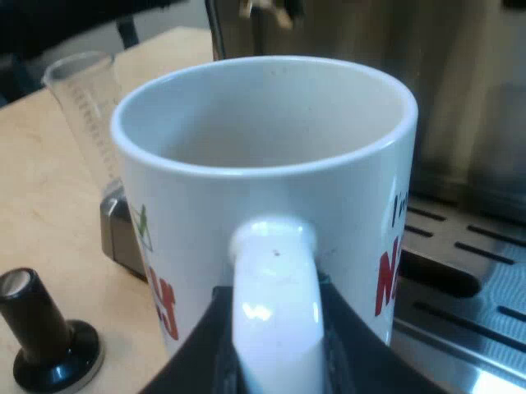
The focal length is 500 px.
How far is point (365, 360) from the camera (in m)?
0.077
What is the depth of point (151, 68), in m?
0.691
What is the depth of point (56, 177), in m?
0.481
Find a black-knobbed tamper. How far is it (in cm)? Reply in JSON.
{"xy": [59, 357], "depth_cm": 28.7}
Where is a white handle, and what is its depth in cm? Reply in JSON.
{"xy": [276, 308], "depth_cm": 9.1}
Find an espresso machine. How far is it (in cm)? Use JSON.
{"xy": [457, 52], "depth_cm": 25.9}
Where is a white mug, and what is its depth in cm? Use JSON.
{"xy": [238, 205], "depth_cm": 11.3}
